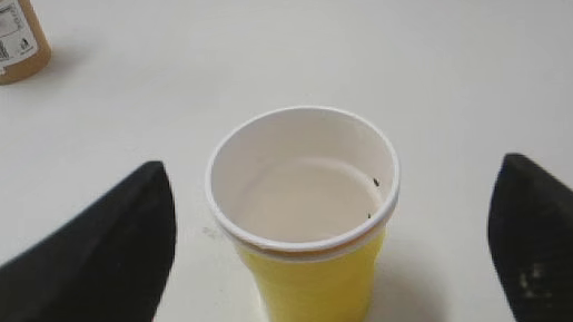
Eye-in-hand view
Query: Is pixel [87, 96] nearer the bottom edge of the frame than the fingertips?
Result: No.
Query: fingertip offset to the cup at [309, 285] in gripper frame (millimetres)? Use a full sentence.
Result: The move that takes the tool tip to the cup at [309, 285], in its own frame, is 8mm left, 68mm down and 46mm forward.
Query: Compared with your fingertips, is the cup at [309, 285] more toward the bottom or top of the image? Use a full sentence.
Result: The cup at [309, 285] is nearer the bottom of the image than the fingertips.
